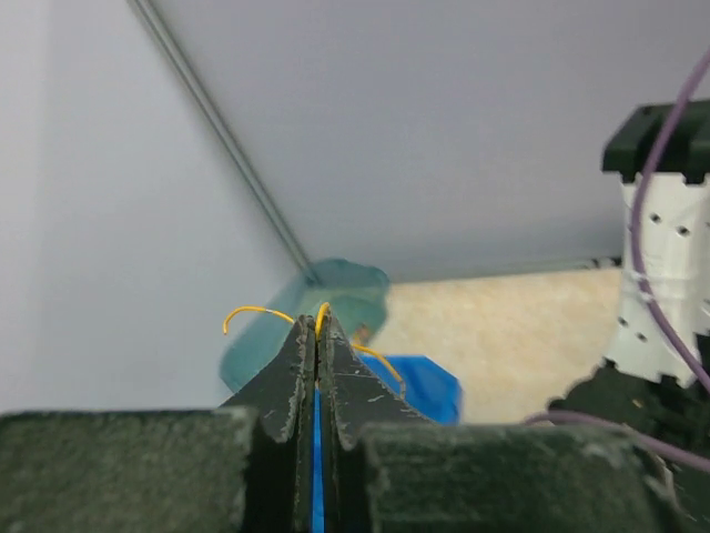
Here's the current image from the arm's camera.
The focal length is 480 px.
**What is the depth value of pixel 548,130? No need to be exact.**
Roughly 81 cm.

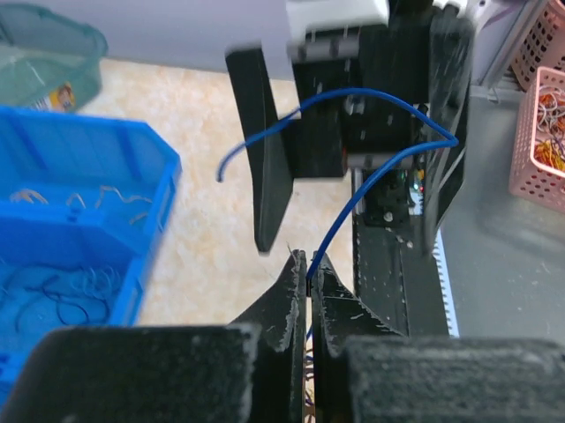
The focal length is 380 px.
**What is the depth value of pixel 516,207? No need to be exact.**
Roughly 60 cm.

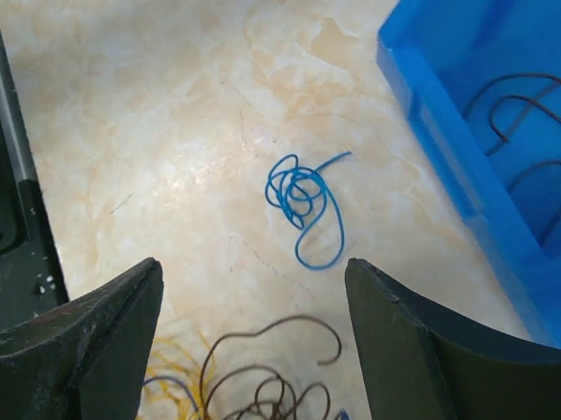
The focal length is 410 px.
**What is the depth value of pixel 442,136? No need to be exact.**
Roughly 21 cm.

